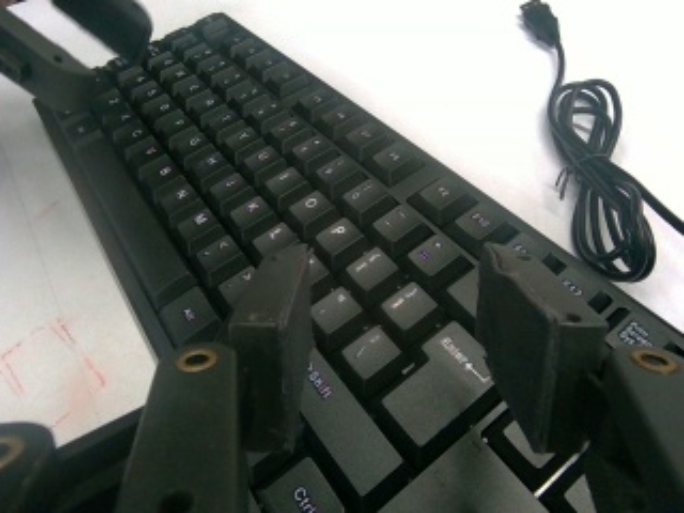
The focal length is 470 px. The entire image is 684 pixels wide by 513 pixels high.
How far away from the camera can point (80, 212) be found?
0.23 metres

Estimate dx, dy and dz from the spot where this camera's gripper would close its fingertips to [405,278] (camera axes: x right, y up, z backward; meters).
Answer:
(0.009, -0.001, -0.042)

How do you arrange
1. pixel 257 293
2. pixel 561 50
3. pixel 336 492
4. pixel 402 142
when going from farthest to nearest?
pixel 561 50
pixel 402 142
pixel 336 492
pixel 257 293

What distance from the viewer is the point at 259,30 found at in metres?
0.32

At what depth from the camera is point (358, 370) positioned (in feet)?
0.44

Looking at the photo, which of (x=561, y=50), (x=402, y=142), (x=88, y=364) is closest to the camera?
(x=88, y=364)

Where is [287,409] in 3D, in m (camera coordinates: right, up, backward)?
(-0.009, -0.025, -0.076)

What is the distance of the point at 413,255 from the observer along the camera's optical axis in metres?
0.16

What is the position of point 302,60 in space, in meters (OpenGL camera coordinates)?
(-0.024, 0.121, -0.287)

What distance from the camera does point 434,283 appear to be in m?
0.15

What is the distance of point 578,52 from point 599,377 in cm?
25.2

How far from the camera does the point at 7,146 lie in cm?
26.8

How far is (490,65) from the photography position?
262 millimetres

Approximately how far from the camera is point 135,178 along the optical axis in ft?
0.70

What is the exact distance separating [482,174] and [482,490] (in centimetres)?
13.7

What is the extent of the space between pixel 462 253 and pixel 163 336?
0.10m

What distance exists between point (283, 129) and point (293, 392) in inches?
6.04

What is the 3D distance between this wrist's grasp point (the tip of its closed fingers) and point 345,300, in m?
0.04

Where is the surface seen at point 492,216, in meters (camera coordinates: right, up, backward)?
(0.053, 0.014, -0.162)

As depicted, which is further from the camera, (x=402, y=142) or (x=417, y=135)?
(x=417, y=135)

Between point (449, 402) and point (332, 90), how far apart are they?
164 mm

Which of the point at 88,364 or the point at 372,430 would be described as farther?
the point at 88,364

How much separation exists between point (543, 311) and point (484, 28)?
27.0 cm

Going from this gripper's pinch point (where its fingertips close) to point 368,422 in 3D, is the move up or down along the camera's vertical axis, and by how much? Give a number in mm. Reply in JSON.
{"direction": "down", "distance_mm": 39}

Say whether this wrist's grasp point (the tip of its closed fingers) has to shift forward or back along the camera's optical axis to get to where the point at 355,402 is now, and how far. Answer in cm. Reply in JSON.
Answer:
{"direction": "forward", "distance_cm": 1.8}

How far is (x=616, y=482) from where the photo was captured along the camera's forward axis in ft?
0.21
